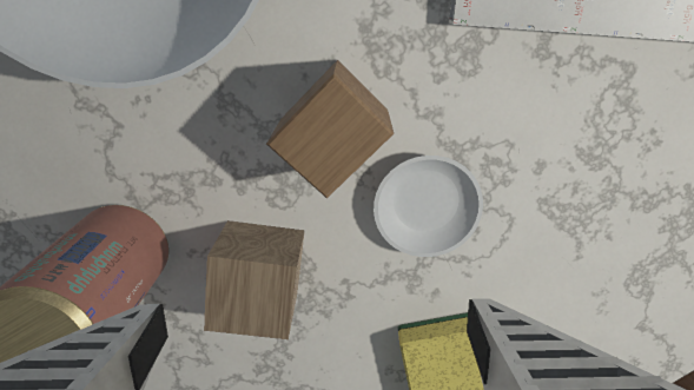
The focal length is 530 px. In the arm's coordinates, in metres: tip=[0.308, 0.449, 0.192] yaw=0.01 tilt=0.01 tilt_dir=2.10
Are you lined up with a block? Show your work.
Block: at (331, 130)
Where the gripper would land: (339, 139)
Error right in the image ~ -0.004 m
Error up in the image ~ 0.005 m
Image right, in the arm's axes = (cos(yaw), sin(yaw)) = (cos(0.01), sin(0.01)) = (1.000, 0.010)
Image up, in the arm's axes = (-sin(yaw), cos(yaw)) = (-0.010, 1.000)
Move = error right * image right + error up * image up = -0.004 * (1.000, 0.010) + 0.005 * (-0.010, 1.000) = (-0.004, 0.005) m
New position = tip + move = (0.308, 0.449) + (-0.004, 0.005) = (0.304, 0.454) m
Distance to move = sqrt((-0.004)**2 + 0.005**2) = 0.006 m
Lined up (within 0.02 m)? 0.006 < 0.02, so yes
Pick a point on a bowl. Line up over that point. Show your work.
Bowl: at (428, 206)
Where the gripper would land: (339, 139)
Error right in the image ~ 0.061 m
Error up in the image ~ -0.069 m
Image right, in the arm's axes = (cos(yaw), sin(yaw)) = (cos(0.01), sin(0.01)) = (1.000, 0.010)
Image up, in the arm's axes = (-sin(yaw), cos(yaw)) = (-0.010, 1.000)
Move = error right * image right + error up * image up = 0.061 * (1.000, 0.010) + (-0.069) * (-0.010, 1.000) = (0.062, -0.068) m
New position = tip + move = (0.308, 0.449) + (0.062, -0.068) = (0.370, 0.381) m
Distance to move = sqrt(0.062**2 + (-0.068)**2) = 0.092 m
Already lined up (within 0.02 m)? 0.092 >= 0.02, so no
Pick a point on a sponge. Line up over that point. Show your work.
Sponge: at (440, 357)
Where the gripper would land: (339, 139)
Error right in the image ~ 0.072 m
Error up in the image ~ -0.185 m
Image right, in the arm's axes = (cos(yaw), sin(yaw)) = (cos(0.01), sin(0.01)) = (1.000, 0.010)
Image up, in the arm's axes = (-sin(yaw), cos(yaw)) = (-0.010, 1.000)
Move = error right * image right + error up * image up = 0.072 * (1.000, 0.010) + (-0.185) * (-0.010, 1.000) = (0.074, -0.184) m
New position = tip + move = (0.308, 0.449) + (0.074, -0.184) = (0.382, 0.265) m
Distance to move = sqrt(0.074**2 + (-0.184)**2) = 0.198 m
Already lined up (within 0.02 m)? 0.198 >= 0.02, so no
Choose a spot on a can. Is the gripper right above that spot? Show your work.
Can: at (81, 278)
Where the gripper would land: (339, 139)
Error right in the image ~ -0.144 m
Error up in the image ~ -0.071 m
Image right, in the arm's axes = (cos(yaw), sin(yaw)) = (cos(0.01), sin(0.01)) = (1.000, 0.010)
Image up, in the arm's axes = (-sin(yaw), cos(yaw)) = (-0.010, 1.000)
Move = error right * image right + error up * image up = -0.144 * (1.000, 0.010) + (-0.071) * (-0.010, 1.000) = (-0.143, -0.072) m
New position = tip + move = (0.308, 0.449) + (-0.143, -0.072) = (0.165, 0.377) m
Distance to move = sqrt((-0.143)**2 + (-0.072)**2) = 0.160 m
Lined up (within 0.02 m)? 0.160 >= 0.02, so no
